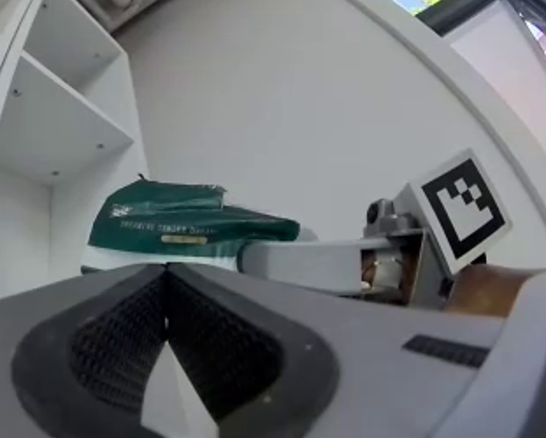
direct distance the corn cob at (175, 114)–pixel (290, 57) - no corn cob visible
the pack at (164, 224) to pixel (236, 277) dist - 11.1 centimetres
